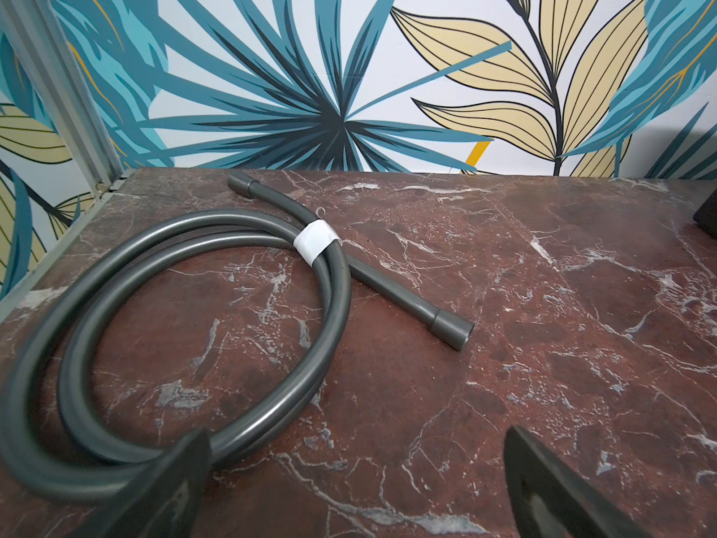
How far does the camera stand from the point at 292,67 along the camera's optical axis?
359mm

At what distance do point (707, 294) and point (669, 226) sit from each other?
0.396 feet

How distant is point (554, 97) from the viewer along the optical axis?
1.369ft

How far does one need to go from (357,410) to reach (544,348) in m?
0.15

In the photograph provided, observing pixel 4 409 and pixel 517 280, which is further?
pixel 517 280

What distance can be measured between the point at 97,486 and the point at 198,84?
0.38 meters

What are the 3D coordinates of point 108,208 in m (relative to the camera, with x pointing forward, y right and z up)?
(0.317, -0.267, 0.060)

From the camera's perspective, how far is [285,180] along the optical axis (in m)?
0.39

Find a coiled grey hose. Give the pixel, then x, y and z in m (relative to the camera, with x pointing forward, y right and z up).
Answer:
(185, 336), at (0.218, -0.126, -0.046)

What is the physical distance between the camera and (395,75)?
0.38m

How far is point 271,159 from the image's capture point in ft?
1.38

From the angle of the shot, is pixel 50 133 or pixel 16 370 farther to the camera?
pixel 50 133

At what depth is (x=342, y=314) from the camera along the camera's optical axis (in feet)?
0.67

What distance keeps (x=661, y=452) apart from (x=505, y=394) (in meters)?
0.09

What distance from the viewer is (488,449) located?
18.3 cm

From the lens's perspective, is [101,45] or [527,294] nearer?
[527,294]

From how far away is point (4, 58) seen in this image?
28.7 cm

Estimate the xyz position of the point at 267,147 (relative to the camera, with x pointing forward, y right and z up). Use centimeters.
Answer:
(40.9, -12.4, 15.5)
